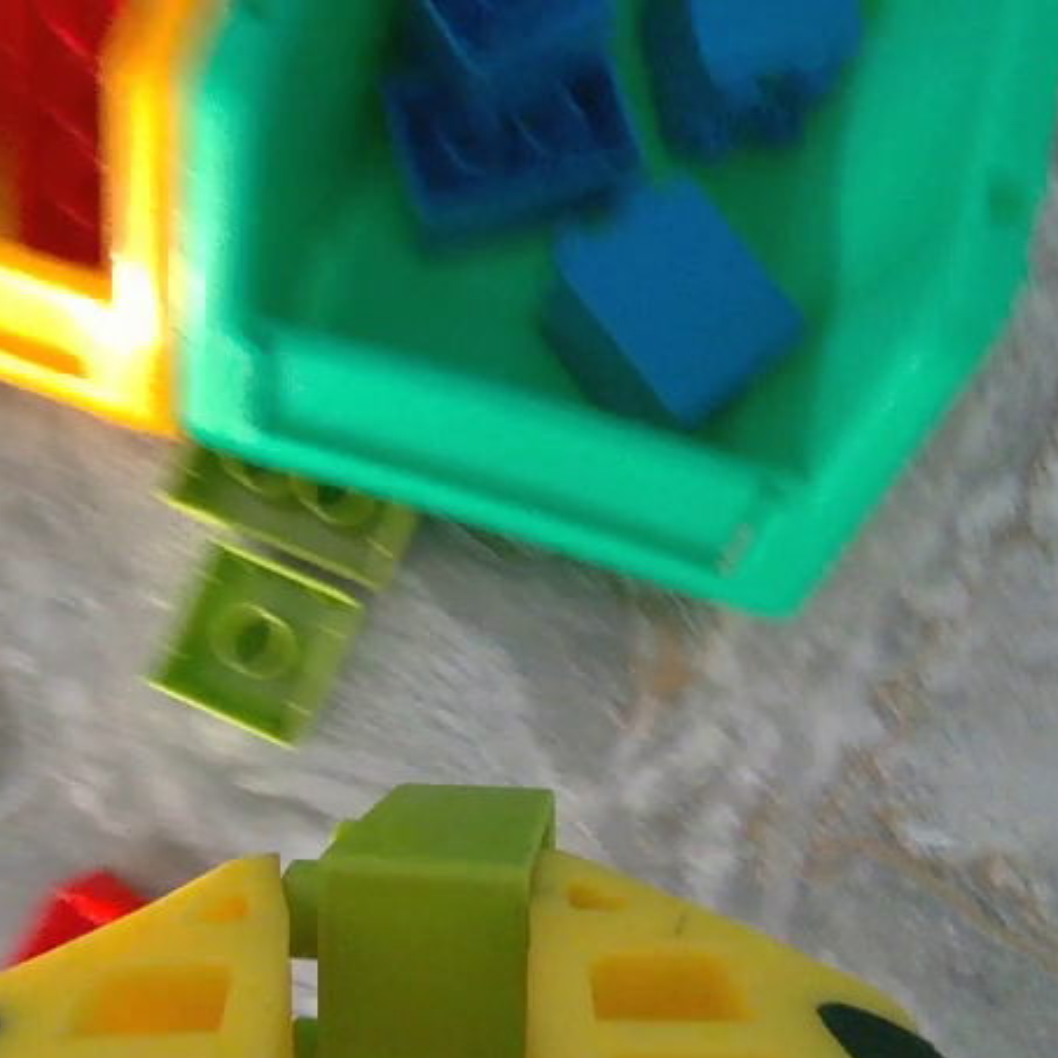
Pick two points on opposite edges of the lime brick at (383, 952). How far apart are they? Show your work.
Physical size ≈ 2.0 cm
Edge pixels: (302, 952), (526, 952)
Size in pixels = 526 − 302 = 224 px
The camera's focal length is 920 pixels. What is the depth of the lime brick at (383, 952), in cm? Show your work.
Distance from the camera = focal length × physical size / size in pixels = 920 × 2.0 / 224 = 8.2 cm
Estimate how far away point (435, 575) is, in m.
0.201
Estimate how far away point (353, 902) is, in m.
0.076
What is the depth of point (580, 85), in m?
0.185
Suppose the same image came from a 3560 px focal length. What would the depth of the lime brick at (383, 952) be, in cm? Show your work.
Distance from the camera = focal length × physical size / size in pixels = 3560 × 2.0 / 224 = 31.8 cm
